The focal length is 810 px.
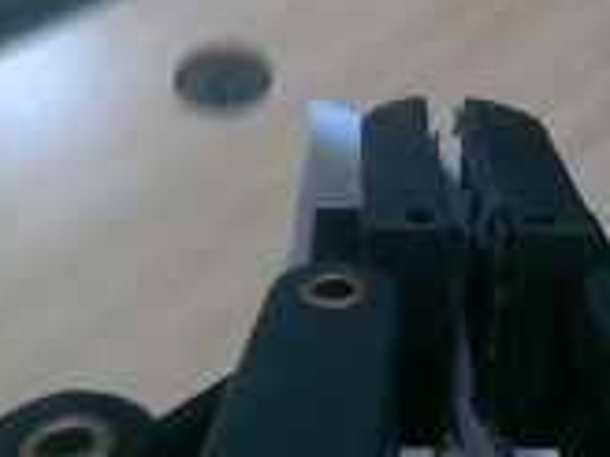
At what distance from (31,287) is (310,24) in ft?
0.675

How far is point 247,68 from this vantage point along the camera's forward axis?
426 mm

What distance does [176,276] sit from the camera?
1.153 ft

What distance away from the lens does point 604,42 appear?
444 mm

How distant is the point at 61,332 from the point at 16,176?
88 mm

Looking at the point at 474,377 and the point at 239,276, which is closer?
the point at 474,377

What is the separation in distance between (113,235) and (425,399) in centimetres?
29.2

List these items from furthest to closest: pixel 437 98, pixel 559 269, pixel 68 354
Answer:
pixel 437 98 > pixel 68 354 > pixel 559 269

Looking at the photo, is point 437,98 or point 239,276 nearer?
point 239,276

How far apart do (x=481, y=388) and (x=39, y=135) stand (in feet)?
1.133

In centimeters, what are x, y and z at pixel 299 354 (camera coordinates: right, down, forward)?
(0.0, 1.1, 6.9)

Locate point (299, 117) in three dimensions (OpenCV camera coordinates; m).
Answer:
(-0.002, -0.056, 0.406)

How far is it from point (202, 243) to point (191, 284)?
0.070 ft

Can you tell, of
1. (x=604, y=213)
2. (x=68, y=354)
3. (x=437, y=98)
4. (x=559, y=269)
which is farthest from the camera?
(x=437, y=98)

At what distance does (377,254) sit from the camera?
8.3 centimetres

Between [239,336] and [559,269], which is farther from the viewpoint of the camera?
[239,336]

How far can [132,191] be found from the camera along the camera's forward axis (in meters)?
0.378

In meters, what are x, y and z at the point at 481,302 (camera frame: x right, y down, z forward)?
(0.021, 0.009, 0.093)

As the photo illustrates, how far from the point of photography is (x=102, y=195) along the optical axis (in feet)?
1.237

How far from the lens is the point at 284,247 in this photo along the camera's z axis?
360 millimetres

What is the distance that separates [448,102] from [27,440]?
0.372 meters

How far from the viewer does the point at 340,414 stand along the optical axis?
6.2cm

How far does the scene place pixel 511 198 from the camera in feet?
0.282
